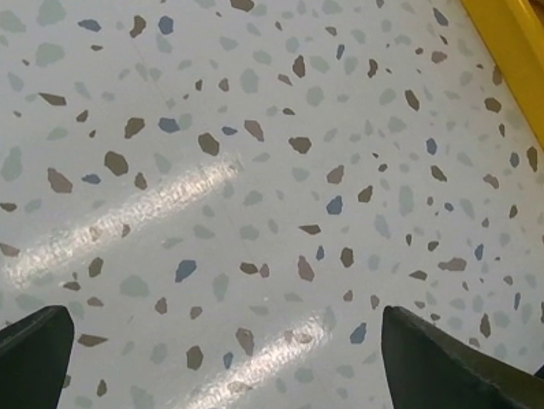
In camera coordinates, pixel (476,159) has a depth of 50.7 centimeters.
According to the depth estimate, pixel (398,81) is 49.1 centimeters from the camera.
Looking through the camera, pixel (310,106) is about 44.6 centimeters away.
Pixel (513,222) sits 50.7 centimeters from the camera.
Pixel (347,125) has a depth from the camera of 45.6 centimeters.
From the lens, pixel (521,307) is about 48.7 centimeters away.
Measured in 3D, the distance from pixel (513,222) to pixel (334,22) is 24.9 centimeters.
